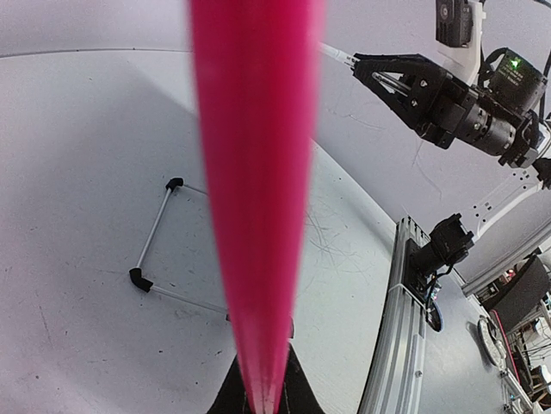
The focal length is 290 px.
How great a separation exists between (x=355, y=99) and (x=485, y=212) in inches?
16.27

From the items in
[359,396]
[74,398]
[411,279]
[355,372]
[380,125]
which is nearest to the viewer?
[74,398]

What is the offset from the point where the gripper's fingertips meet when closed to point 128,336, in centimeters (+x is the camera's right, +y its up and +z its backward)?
(-11.9, -6.3, -11.9)

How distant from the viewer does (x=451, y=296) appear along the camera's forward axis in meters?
0.622

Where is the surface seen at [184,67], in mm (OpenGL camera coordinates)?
(-193, 309, -613)

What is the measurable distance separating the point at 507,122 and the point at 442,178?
45.4cm

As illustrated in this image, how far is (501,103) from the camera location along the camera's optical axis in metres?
0.226

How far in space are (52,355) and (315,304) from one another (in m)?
0.302

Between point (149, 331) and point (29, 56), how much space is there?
47.8 cm

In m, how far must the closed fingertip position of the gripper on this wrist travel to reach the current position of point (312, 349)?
0.249

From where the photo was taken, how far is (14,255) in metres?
0.188

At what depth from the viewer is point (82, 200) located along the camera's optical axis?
267 mm

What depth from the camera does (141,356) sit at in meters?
0.207

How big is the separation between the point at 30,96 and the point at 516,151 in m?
0.627

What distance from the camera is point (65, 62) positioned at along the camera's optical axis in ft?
1.263

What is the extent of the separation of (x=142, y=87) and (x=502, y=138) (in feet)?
1.785

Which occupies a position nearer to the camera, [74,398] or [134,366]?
[74,398]

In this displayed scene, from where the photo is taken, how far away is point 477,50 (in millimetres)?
191

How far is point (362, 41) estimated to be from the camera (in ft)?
2.076

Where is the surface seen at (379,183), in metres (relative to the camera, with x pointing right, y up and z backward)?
(0.293, 0.048, -0.736)

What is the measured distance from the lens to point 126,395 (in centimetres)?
17.8

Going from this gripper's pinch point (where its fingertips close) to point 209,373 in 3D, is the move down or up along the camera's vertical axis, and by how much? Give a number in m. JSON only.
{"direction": "down", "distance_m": 0.103}

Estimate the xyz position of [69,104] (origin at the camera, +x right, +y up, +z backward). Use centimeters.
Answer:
(-28.3, 13.8, -33.7)

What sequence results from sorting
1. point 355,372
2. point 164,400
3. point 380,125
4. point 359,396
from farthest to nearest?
point 380,125, point 355,372, point 359,396, point 164,400

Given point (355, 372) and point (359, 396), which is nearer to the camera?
point (359, 396)

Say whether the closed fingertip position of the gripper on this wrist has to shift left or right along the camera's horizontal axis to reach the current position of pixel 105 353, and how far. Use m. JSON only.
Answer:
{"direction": "left", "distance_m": 0.132}

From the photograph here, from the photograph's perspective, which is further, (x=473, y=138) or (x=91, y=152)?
(x=91, y=152)
